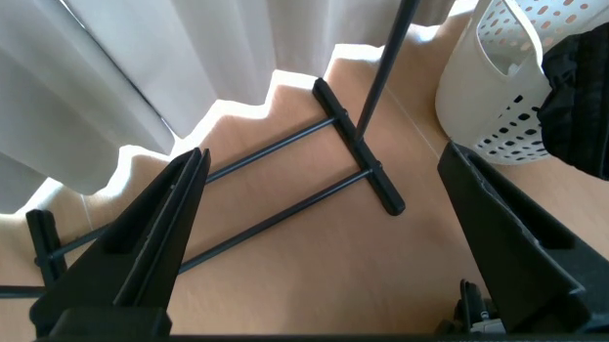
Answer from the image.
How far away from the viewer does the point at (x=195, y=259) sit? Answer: About 71.1 centimetres from the camera.
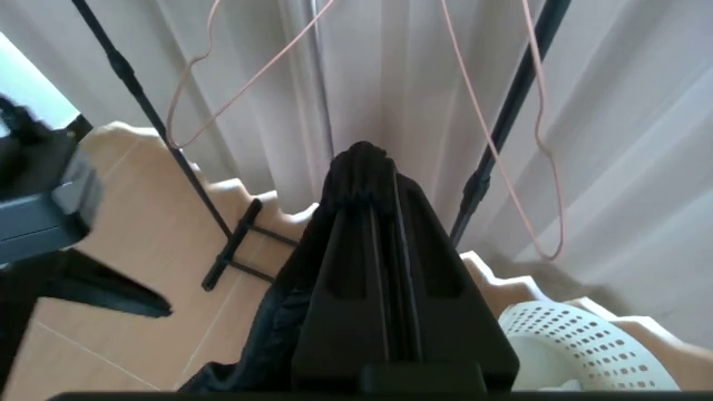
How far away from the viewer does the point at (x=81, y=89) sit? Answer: About 148.7 centimetres from the camera.
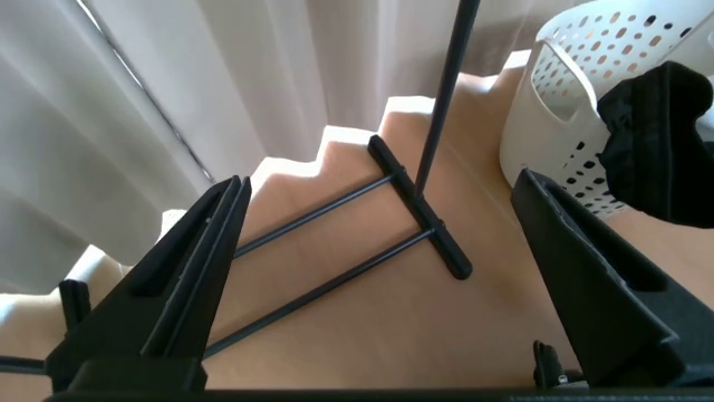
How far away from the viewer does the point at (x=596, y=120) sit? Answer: About 54.2 centimetres from the camera.
